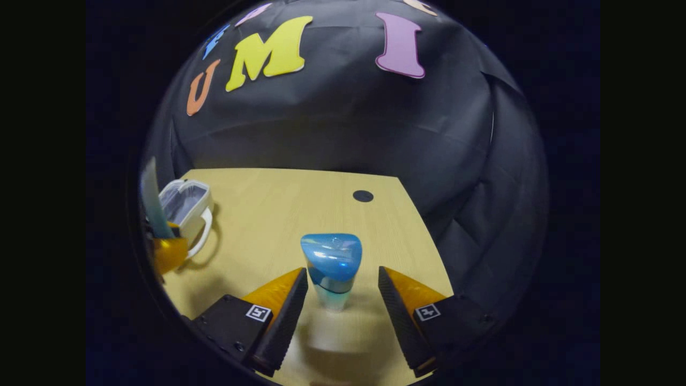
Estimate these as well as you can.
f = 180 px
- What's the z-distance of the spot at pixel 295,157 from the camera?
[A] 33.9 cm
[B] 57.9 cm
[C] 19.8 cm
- B
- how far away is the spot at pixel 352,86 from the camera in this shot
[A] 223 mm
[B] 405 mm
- B
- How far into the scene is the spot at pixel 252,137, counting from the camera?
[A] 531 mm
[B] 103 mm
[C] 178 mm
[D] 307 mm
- A
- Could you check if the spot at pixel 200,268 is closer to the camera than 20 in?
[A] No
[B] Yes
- B
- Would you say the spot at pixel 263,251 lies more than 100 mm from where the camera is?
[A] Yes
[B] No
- A
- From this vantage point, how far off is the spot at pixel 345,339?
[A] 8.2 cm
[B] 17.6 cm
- B
